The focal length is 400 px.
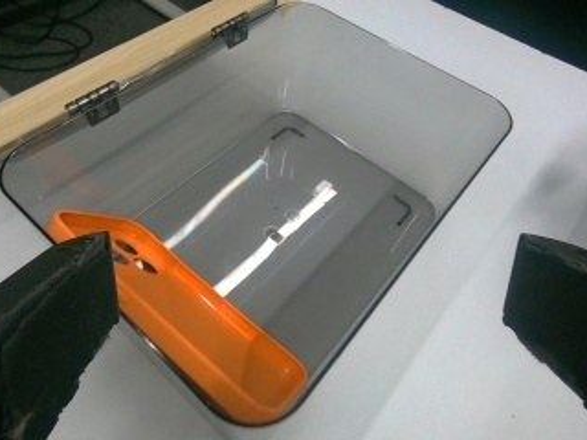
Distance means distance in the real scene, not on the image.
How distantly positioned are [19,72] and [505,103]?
5.112 ft

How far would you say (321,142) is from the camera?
0.34m

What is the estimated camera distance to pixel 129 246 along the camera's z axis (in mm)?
256

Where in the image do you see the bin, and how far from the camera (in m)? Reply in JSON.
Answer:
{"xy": [446, 110], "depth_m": 0.267}

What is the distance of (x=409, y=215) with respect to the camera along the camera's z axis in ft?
1.02

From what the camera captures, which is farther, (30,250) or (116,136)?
(30,250)

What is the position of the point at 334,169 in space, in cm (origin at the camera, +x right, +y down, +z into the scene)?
(3.3, -4.1, 32.9)

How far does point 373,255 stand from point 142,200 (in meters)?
0.17

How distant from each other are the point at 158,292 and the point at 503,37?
0.47m

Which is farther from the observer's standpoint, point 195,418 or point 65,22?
point 65,22

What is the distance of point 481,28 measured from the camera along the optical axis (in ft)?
1.56

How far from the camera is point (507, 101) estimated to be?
40.6 cm

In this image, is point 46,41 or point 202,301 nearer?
point 202,301

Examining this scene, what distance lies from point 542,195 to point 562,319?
313 millimetres

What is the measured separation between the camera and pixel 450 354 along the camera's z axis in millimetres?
255

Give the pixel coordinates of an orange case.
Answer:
[188, 325]

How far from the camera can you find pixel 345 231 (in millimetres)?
296

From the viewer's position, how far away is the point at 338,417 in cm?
22.6

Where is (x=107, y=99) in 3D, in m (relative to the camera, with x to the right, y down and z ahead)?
(-0.099, -0.064, 0.207)
